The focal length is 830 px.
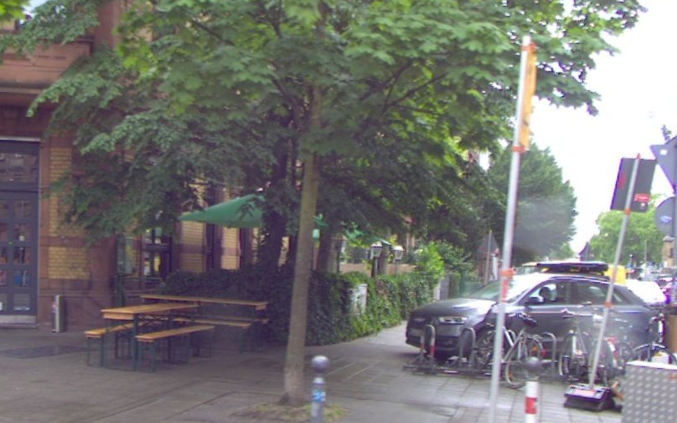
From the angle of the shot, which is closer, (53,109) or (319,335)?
(53,109)

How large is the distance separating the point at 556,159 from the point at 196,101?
71074 millimetres

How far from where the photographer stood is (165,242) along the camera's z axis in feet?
62.6

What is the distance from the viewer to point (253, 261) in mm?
15421

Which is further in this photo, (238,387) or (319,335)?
(319,335)

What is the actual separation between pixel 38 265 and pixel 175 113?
18.1 feet

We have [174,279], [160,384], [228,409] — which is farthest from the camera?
[174,279]

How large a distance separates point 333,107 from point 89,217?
6.82m

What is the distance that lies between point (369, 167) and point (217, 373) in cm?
473

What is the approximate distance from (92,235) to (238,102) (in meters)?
9.70

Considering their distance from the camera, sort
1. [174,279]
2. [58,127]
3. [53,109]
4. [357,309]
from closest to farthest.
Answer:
[53,109], [58,127], [174,279], [357,309]

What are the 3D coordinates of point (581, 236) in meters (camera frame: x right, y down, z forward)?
(13.28, 1.54, 50.34)

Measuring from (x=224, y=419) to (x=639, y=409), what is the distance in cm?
363

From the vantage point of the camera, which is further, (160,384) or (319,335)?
(319,335)

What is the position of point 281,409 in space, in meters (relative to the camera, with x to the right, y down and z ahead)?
(-0.56, 1.86, 8.07)

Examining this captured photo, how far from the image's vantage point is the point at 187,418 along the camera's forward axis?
25.3 ft

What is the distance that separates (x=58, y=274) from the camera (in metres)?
15.5

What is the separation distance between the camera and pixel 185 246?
19663 mm

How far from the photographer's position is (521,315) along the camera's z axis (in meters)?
12.1

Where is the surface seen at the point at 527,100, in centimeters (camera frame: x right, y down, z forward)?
(125, -72, 618)

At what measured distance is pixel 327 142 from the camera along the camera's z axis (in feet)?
26.6

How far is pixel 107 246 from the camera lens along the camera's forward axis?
52.4 ft

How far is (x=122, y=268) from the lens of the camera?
53.2 ft
